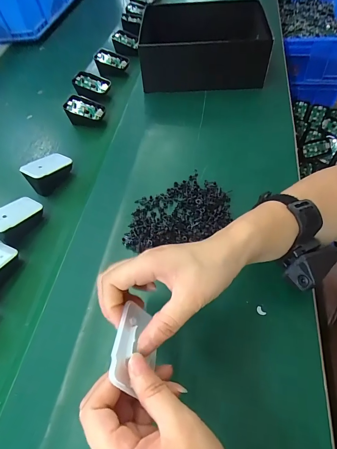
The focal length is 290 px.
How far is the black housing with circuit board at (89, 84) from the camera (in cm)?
56.6
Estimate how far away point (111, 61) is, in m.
0.590
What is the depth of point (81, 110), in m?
0.501
